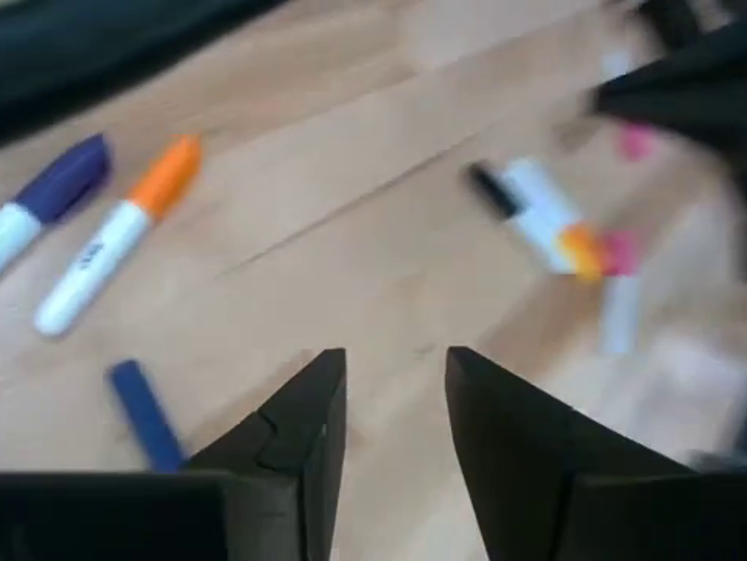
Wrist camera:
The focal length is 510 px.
Right now, the orange marker at (167, 179) is 122 mm from the gripper tips.
Right now, the blue-capped marker at (66, 184) is 131 mm from the gripper tips.
